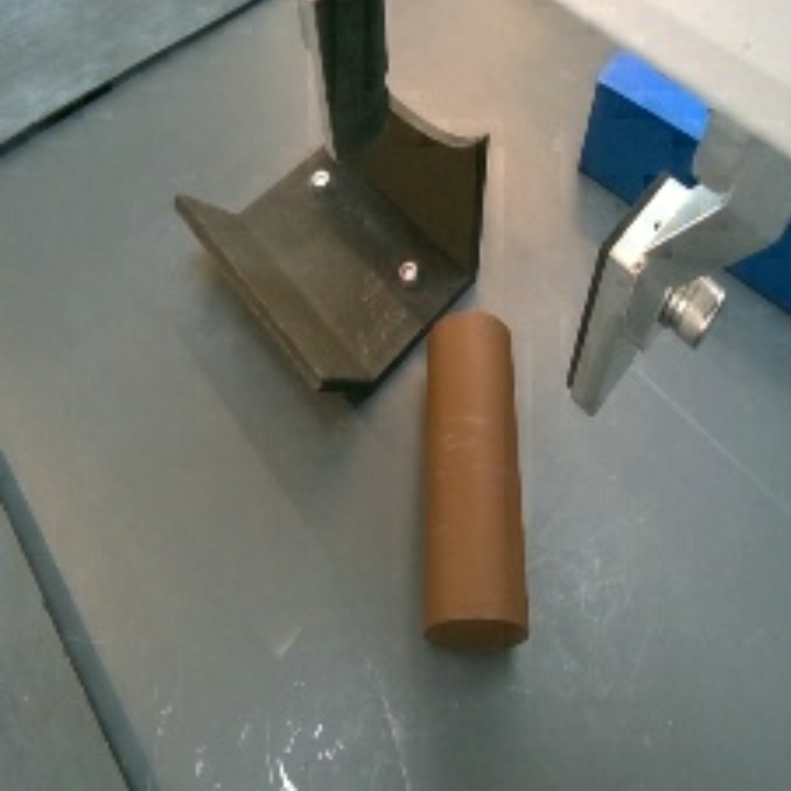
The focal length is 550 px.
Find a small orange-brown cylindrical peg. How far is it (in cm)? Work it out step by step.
Location: (474, 509)
Endpoints: (428, 481), (519, 481)
Apparent size = 519 - 428 = 91 px
Real size ≈ 3.6 cm
Distance from the camera = focal length × real size / apparent size = 550 × 3.6 / 91 = 21.8 cm
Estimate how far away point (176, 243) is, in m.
0.31
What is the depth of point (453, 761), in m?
0.20
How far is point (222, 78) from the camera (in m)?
0.38
